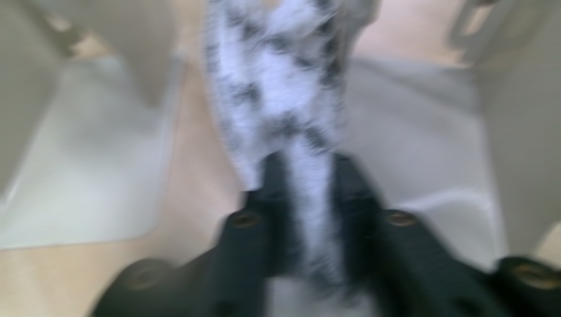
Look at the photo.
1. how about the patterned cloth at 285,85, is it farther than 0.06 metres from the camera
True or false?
True.
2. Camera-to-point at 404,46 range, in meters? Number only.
0.200
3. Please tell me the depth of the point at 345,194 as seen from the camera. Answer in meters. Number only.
0.076
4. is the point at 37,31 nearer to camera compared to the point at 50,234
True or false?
False.
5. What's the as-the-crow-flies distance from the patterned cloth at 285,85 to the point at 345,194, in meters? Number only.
0.043
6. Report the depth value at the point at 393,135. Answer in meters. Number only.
0.163
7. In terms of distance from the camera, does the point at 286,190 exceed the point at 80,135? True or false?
False.
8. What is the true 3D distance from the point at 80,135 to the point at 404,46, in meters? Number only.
0.219
